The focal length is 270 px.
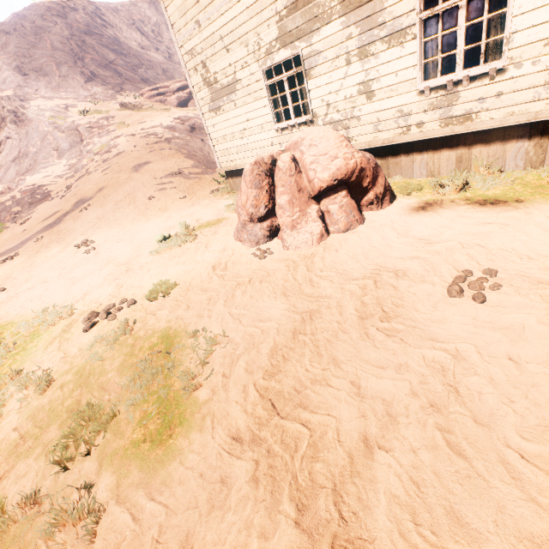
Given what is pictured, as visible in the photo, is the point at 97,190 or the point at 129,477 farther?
the point at 97,190

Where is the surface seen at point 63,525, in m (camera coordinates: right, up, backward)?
(-1.61, -1.91, -2.09)

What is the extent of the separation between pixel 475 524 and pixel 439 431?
508 mm

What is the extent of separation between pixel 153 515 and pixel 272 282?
298 centimetres

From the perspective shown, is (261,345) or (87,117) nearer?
(261,345)

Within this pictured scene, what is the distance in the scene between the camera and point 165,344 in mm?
3686

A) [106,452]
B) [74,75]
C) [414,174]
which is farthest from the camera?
[74,75]

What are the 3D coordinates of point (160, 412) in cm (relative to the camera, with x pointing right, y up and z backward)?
(-114, -138, -274)

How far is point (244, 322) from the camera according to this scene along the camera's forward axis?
366 cm

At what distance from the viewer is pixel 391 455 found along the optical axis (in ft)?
6.22

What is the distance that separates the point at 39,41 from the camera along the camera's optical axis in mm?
34219

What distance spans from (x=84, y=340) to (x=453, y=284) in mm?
5281

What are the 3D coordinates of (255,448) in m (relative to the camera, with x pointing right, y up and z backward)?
(-0.16, -1.40, -2.22)

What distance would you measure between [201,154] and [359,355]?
20232 mm

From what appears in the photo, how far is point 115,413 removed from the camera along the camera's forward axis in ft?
9.34

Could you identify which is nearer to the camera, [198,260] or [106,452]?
[106,452]

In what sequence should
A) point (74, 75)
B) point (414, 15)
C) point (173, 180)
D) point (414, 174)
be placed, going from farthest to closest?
1. point (74, 75)
2. point (173, 180)
3. point (414, 174)
4. point (414, 15)

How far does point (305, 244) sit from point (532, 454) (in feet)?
12.8

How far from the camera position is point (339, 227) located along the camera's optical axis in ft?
17.1

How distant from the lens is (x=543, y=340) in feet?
7.57

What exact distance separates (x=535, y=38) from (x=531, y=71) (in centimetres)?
45

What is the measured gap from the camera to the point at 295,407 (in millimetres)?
2424

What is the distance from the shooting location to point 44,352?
4.37 meters
